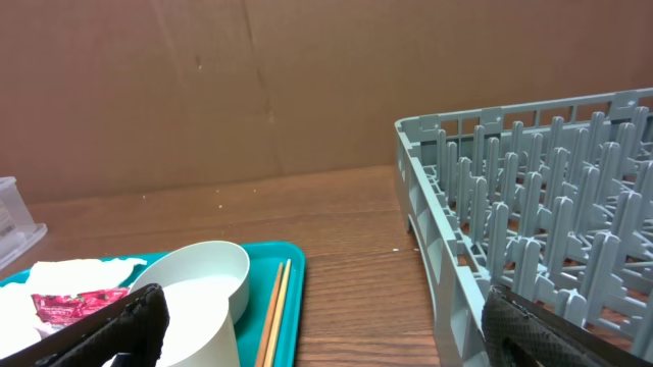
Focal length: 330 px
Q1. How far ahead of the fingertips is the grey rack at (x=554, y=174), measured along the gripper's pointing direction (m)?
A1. Still 0.274 metres.

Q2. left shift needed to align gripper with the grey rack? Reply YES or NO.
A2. NO.

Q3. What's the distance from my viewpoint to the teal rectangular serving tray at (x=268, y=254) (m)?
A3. Somewhere near 0.414 metres.

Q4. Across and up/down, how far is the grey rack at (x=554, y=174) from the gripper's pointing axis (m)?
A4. In the gripper's own frame, pointing the fingers straight at the grey rack at (x=554, y=174) calls for a shift of 0.261 metres right and 0.076 metres down.

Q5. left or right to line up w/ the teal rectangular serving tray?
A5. Left, no doubt.

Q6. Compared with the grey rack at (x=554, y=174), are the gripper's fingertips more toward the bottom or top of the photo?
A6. The gripper's fingertips are closer to the bottom edge than the grey rack at (x=554, y=174).

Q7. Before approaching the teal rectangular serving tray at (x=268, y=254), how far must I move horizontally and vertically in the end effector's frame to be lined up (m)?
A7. Move the gripper 0.070 metres left and 0.183 metres down.

